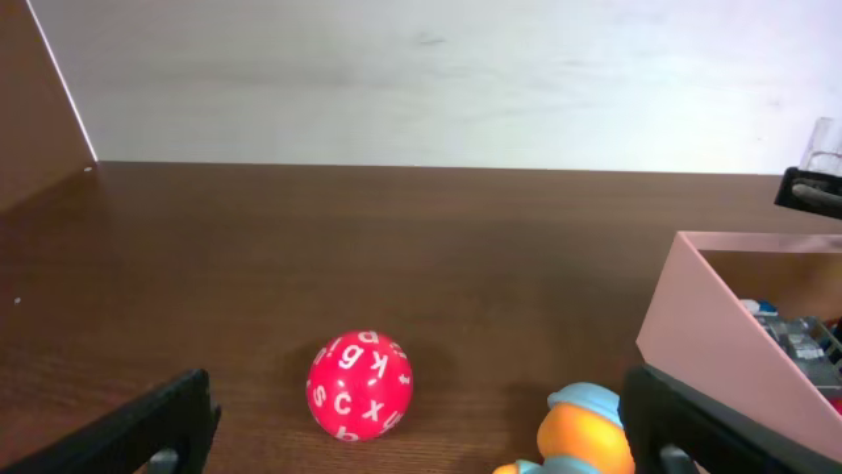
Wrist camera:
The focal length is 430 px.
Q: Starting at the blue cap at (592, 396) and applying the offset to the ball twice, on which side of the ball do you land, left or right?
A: left
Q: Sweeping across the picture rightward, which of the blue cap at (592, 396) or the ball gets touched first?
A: the ball
